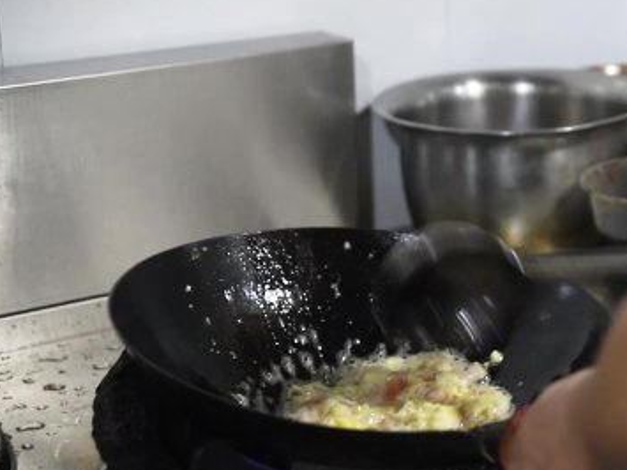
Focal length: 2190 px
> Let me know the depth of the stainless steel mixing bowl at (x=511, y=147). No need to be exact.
Approx. 205 cm
